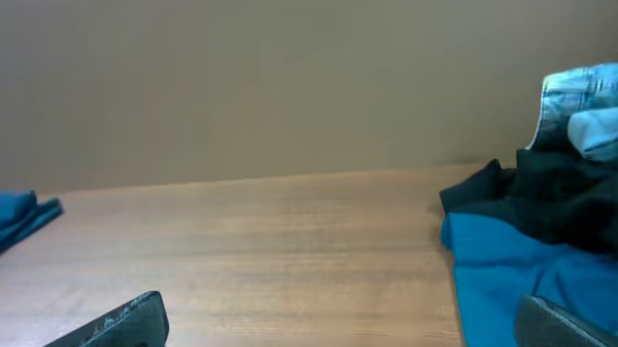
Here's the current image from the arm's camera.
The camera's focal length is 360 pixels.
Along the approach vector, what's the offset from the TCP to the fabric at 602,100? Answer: 0.290 metres along the approach axis.
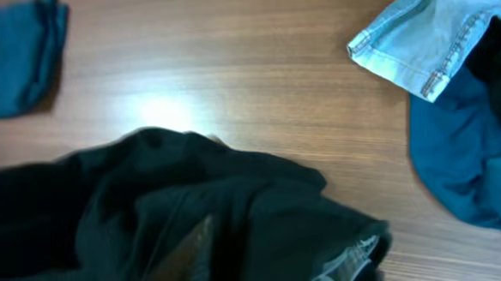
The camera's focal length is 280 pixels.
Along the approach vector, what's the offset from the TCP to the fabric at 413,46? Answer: 0.332 metres along the approach axis.
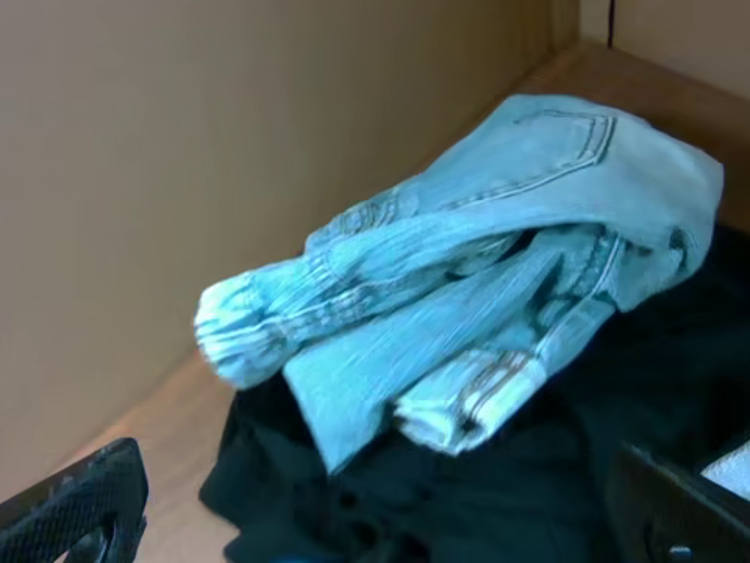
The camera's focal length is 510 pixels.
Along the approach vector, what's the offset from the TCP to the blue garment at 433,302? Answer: 0.129 metres along the approach axis.
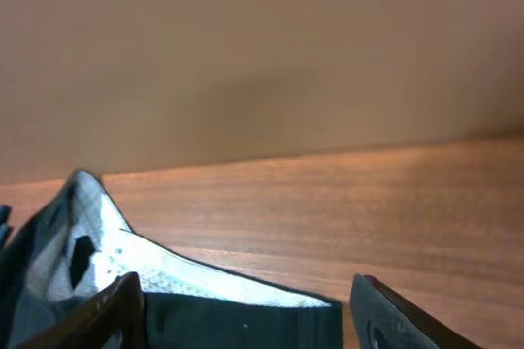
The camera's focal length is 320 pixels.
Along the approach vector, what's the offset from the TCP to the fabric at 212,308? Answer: 0.116 metres along the approach axis.
